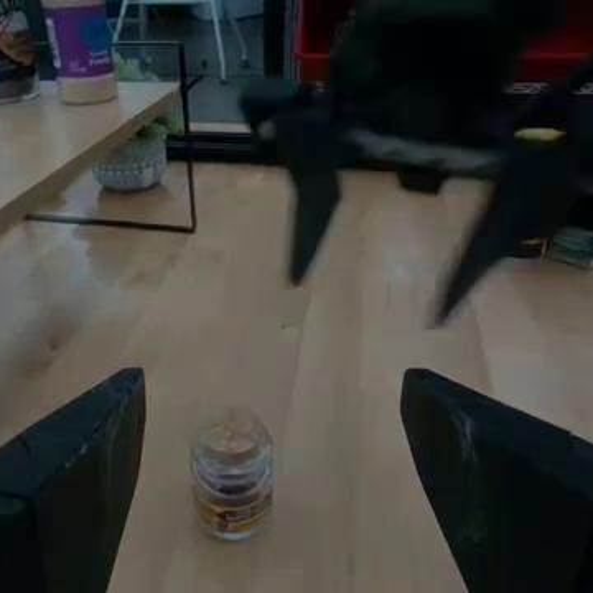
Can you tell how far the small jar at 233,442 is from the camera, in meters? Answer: 0.242 meters
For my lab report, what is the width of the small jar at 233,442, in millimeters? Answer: 38 millimeters
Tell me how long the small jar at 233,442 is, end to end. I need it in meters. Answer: 0.065 meters
